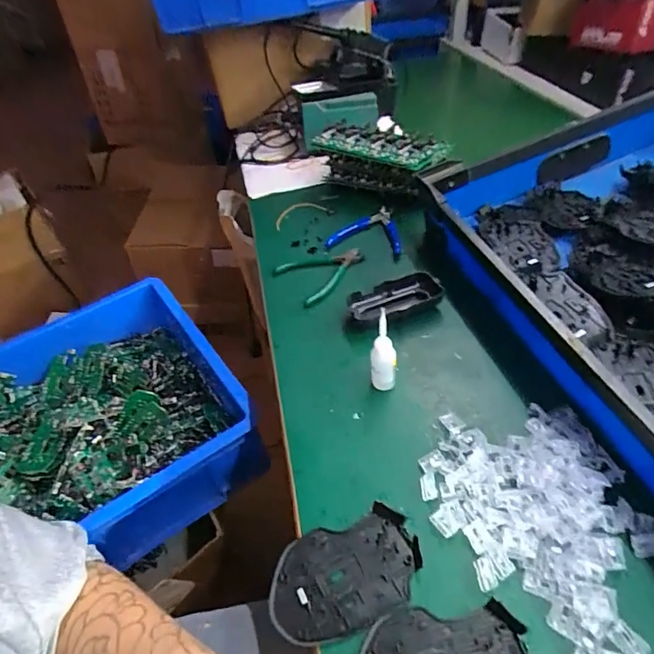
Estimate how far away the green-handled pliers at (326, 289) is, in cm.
60.8
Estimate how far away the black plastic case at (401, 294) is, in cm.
53.0
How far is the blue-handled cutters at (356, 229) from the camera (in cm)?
65.6
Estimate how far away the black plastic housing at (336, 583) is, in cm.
33.1
